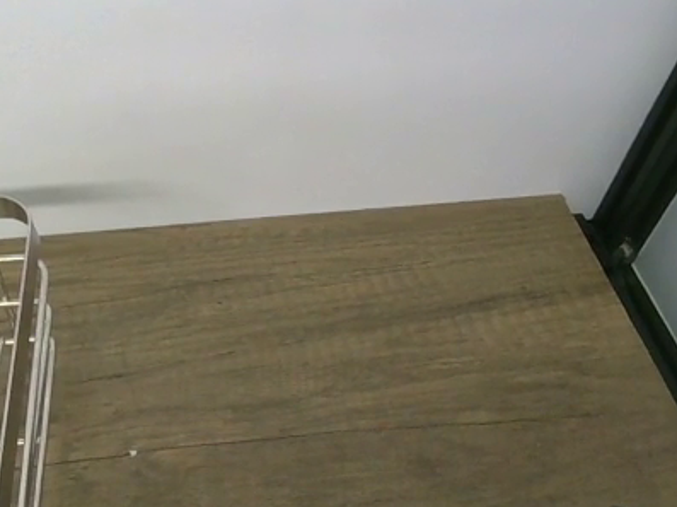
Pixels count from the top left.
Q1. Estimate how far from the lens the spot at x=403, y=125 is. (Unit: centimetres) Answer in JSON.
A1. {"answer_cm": 42.6}

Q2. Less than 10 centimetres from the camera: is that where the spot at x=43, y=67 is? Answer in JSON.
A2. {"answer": false}

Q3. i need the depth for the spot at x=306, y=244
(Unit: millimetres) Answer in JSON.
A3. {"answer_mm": 444}

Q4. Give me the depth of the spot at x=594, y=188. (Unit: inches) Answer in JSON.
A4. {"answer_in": 19.7}

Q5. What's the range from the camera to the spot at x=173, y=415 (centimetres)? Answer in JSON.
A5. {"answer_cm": 35.0}

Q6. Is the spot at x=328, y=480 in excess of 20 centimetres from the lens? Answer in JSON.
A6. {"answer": true}

